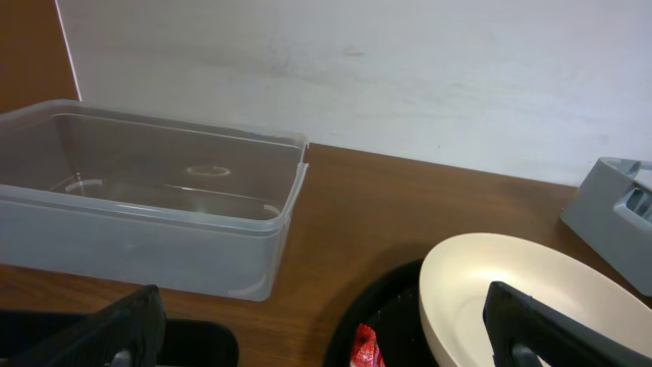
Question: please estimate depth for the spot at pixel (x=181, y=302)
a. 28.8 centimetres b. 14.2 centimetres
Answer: a

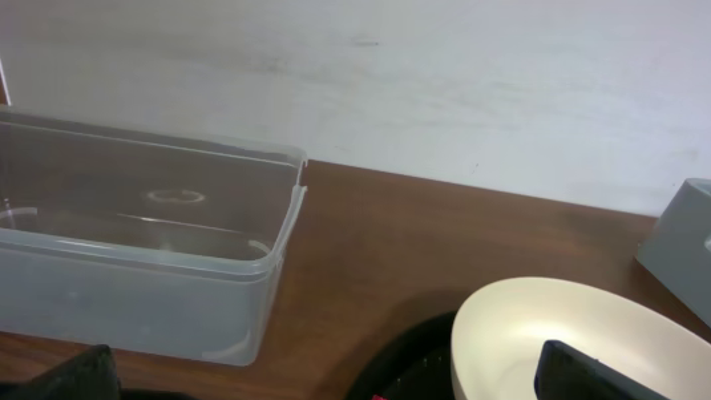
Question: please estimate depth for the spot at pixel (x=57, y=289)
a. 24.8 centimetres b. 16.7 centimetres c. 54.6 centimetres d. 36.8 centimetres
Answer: a

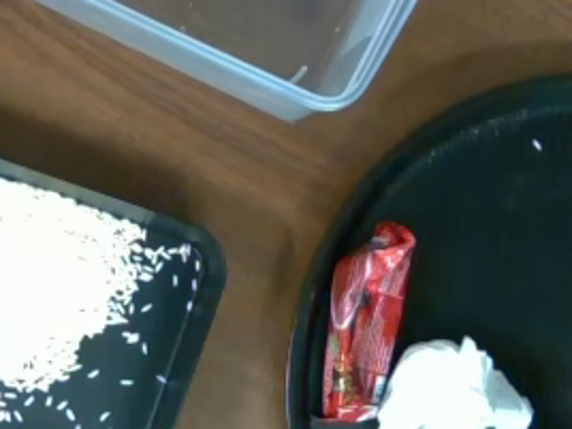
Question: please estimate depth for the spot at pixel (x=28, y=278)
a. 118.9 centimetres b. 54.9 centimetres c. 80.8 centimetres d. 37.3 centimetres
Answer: d

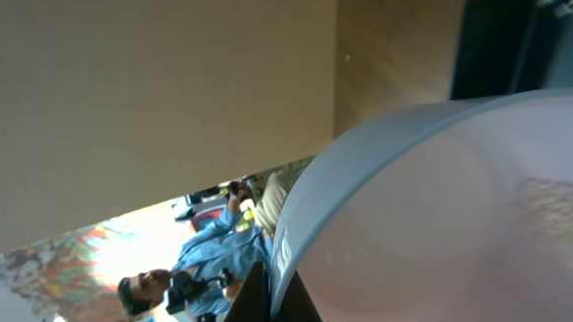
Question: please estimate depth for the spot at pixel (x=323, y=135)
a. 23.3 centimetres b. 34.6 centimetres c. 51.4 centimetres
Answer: c

